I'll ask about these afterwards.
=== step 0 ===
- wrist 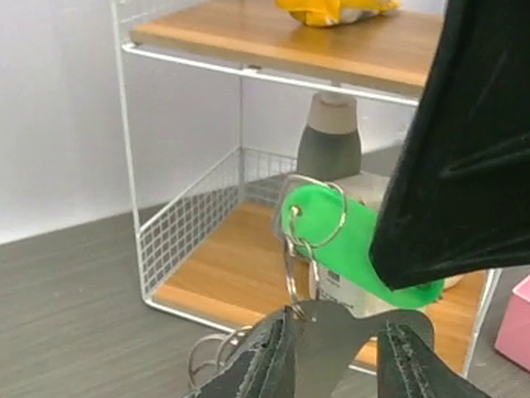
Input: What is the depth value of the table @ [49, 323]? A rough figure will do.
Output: ~55 cm
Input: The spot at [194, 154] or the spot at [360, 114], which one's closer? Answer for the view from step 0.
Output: the spot at [194, 154]
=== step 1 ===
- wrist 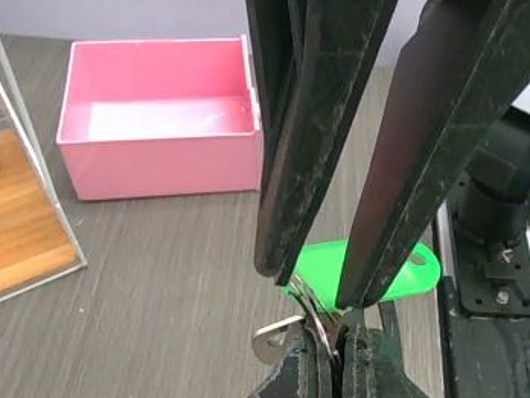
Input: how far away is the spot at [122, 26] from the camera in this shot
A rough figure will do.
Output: ~78 cm
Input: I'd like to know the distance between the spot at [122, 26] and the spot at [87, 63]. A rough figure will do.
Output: ~16 cm
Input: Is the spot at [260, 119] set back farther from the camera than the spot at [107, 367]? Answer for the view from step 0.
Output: yes
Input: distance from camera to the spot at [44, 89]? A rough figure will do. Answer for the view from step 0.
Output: ~63 cm
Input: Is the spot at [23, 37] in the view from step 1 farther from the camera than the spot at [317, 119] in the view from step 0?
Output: yes
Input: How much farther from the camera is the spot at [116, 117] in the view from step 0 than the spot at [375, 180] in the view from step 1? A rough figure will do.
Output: 55 cm
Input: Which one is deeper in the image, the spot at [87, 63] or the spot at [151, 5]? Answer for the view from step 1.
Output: the spot at [151, 5]
